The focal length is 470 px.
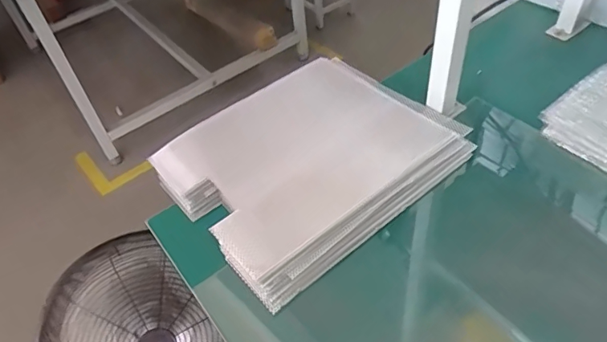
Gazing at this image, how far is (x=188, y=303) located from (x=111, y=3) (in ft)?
5.65

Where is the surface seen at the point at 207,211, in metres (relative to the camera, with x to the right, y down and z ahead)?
(-0.127, 0.053, 0.618)

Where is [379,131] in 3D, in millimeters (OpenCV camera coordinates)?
(105, -55, 648)

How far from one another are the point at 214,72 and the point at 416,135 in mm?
1308

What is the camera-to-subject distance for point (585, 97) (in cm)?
61.3

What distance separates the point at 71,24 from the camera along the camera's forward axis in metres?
2.27

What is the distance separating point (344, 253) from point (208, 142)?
0.881ft

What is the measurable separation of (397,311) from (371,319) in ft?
0.20

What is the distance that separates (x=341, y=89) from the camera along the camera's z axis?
698mm

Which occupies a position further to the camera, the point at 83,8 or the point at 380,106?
the point at 83,8

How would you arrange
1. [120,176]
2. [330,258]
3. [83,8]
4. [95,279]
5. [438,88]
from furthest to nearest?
[83,8] → [120,176] → [95,279] → [438,88] → [330,258]

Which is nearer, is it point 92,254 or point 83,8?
point 92,254

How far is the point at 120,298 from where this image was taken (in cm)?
96.3

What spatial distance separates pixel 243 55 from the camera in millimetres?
1846

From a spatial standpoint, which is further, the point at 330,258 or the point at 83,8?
the point at 83,8

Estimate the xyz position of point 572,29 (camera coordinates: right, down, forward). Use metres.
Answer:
(0.454, -0.239, 0.790)

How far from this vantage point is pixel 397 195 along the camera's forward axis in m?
0.59

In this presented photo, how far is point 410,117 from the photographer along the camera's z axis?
0.64 m

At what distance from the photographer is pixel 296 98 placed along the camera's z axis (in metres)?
0.70

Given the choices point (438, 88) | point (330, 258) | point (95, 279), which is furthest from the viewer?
point (95, 279)

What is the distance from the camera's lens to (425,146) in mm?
611

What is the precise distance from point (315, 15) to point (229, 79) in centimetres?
57.8

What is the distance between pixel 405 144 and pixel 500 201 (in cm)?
49.0
